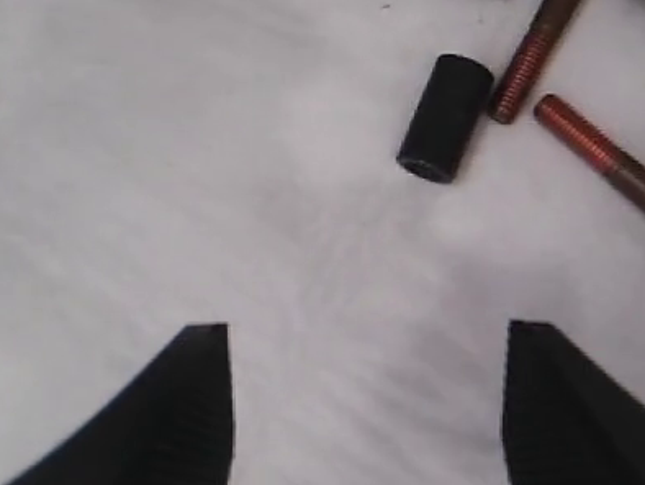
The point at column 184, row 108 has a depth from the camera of twenty-five centimetres.
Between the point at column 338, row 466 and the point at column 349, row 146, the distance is nine centimetres.
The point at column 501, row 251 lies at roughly twenty-three centimetres from the camera.
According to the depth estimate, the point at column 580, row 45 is twenty-four centimetres from the camera.
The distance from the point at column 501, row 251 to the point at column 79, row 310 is thirteen centimetres.
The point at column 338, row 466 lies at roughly twenty-three centimetres from the camera.
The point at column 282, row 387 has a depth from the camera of twenty-three centimetres.
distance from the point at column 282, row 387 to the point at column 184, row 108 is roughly nine centimetres
